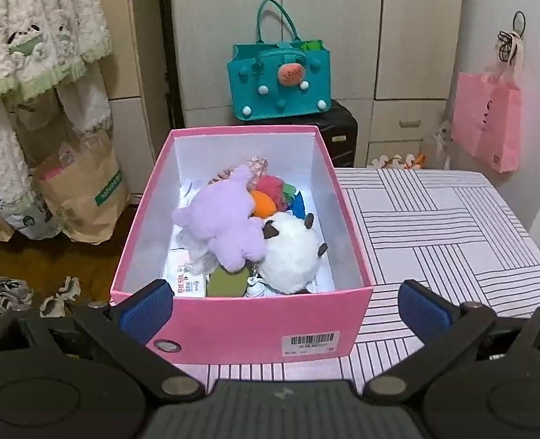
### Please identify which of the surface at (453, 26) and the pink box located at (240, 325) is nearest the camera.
The pink box located at (240, 325)

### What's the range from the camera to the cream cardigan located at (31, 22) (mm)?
666 millimeters

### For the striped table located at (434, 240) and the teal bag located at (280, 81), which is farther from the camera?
The teal bag

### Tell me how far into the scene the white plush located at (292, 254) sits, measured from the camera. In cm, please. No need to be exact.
36 centimeters

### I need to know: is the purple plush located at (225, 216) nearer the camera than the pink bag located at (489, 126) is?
Yes

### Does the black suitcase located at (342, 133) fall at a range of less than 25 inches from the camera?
No

